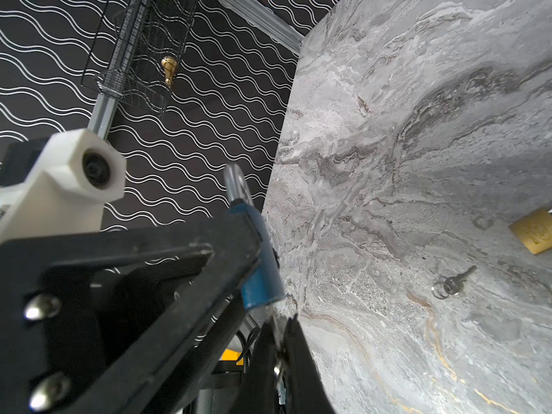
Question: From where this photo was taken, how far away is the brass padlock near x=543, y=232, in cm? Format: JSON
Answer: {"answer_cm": 16.2}

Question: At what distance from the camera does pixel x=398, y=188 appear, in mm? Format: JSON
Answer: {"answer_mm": 279}

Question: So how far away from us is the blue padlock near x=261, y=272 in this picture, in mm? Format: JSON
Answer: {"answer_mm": 80}

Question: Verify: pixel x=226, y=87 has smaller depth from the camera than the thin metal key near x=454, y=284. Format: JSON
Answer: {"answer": false}

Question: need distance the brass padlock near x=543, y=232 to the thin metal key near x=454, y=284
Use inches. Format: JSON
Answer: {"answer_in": 2.9}

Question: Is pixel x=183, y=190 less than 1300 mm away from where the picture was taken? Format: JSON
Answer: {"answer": true}

